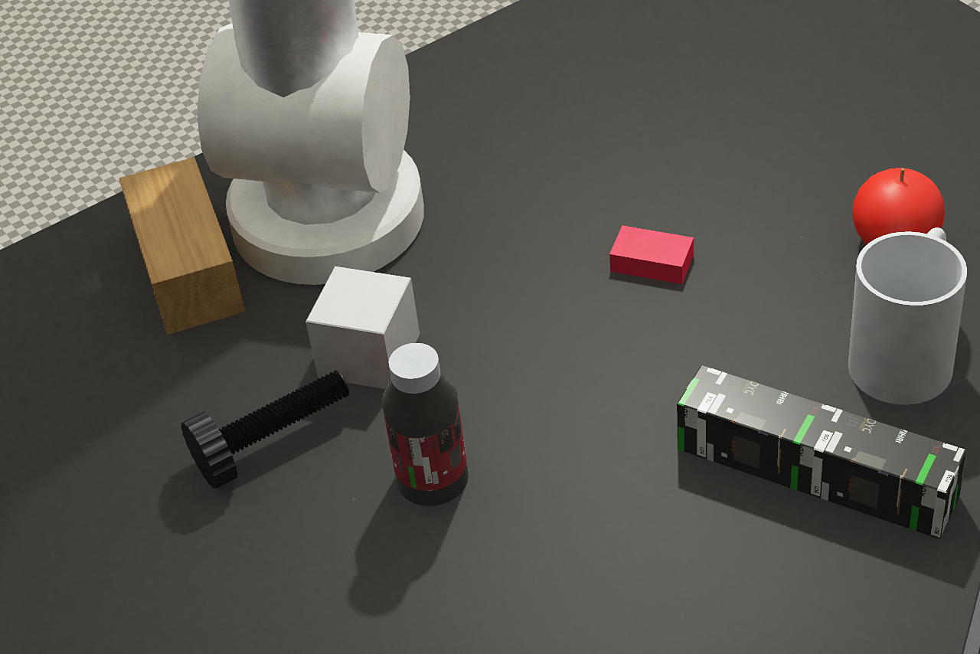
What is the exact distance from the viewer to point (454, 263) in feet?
4.226

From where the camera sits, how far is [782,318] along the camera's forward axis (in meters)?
1.221

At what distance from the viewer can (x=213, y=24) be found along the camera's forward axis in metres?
2.919

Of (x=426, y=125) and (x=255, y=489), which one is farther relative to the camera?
(x=426, y=125)

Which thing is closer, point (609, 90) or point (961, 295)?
point (961, 295)

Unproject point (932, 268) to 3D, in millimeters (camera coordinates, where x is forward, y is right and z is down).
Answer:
(1149, 286, -38)

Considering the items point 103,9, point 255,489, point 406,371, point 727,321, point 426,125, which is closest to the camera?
point 406,371

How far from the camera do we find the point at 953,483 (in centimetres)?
105.8

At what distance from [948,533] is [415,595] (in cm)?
32.6

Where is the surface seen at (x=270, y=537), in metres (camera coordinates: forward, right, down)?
(1.120, -0.138, 0.133)

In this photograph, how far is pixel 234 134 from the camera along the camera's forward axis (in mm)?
1220

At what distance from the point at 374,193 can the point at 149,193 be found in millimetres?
164

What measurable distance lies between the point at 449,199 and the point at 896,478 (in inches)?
17.10

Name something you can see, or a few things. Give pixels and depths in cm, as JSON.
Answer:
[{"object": "bottle", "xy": [424, 427], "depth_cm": 107.6}, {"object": "block", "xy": [182, 246], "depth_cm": 125.1}]

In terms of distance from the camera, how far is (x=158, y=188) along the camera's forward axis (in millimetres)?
1299

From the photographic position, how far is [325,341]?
1.187m

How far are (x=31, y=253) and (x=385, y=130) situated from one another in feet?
0.978

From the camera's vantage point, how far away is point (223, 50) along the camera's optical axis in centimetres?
122.1
